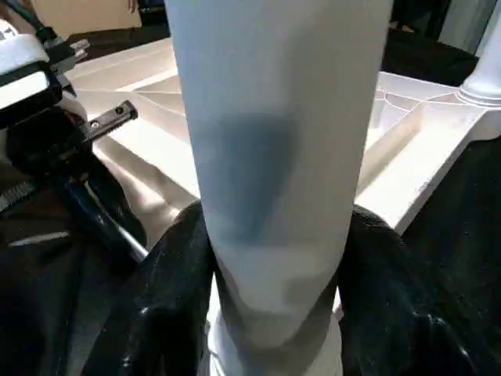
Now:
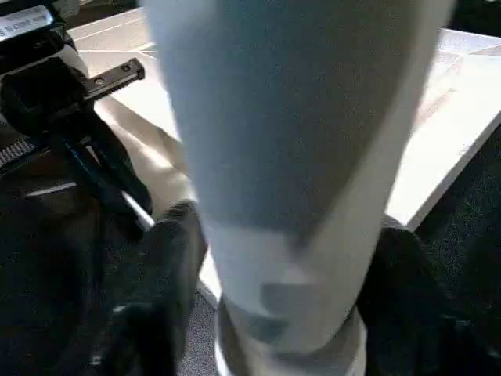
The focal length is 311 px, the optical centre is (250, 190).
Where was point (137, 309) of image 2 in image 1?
on the gripper
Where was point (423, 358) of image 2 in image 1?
on the gripper
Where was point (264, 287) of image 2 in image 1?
on the gripper
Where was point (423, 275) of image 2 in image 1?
on the gripper
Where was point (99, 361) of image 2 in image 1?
on the gripper
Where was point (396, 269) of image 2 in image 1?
on the gripper
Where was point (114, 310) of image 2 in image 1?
on the gripper
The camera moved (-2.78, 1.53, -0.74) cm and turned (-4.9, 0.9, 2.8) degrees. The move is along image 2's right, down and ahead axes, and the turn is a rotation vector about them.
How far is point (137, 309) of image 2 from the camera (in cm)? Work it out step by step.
Match in image 1: it moves with the camera, so can't triangulate
Depth ≈ 6.0 cm
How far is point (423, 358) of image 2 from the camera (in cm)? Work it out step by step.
Match in image 1: it moves with the camera, so can't triangulate
Depth ≈ 6.0 cm
